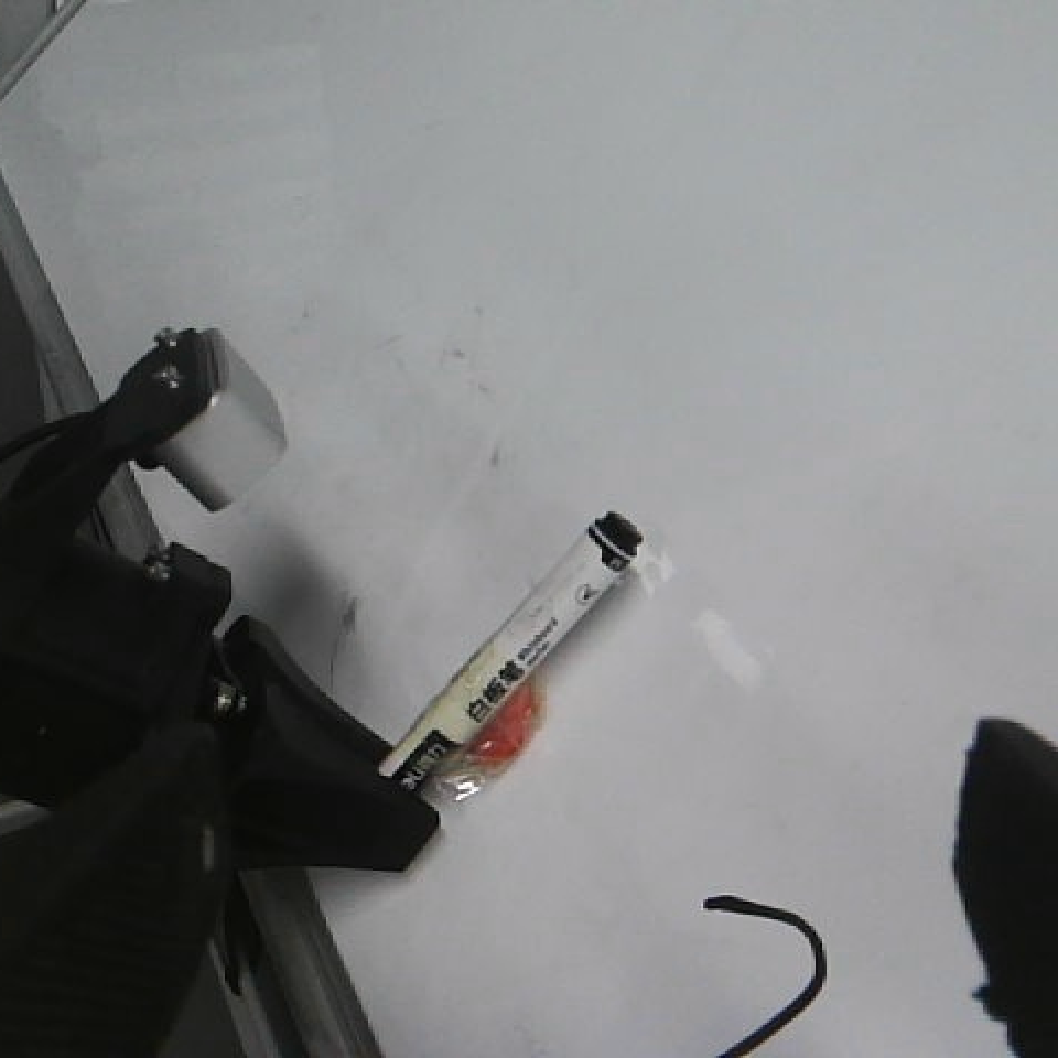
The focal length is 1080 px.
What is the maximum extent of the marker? 3.8 inches
